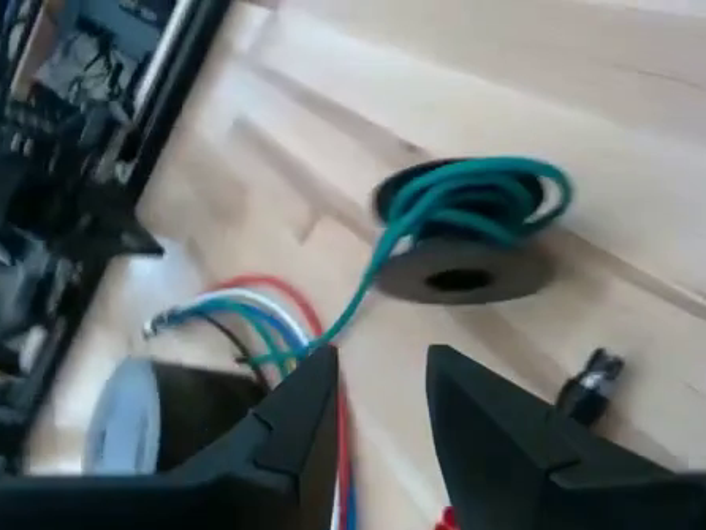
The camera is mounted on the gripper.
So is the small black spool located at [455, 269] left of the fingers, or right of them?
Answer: Right
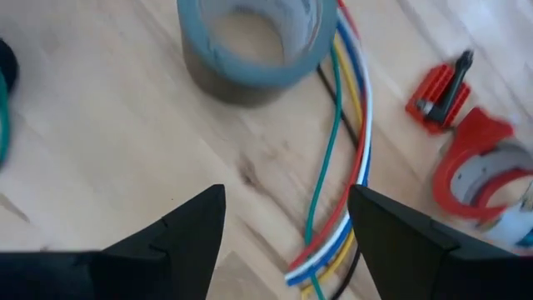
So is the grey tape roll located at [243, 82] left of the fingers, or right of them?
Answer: Left
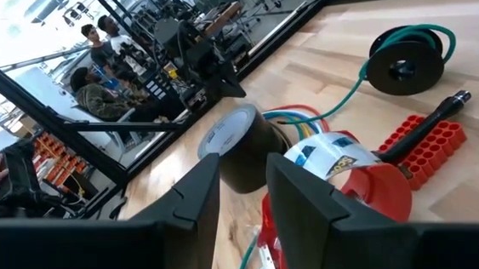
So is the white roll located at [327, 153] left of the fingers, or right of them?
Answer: Right
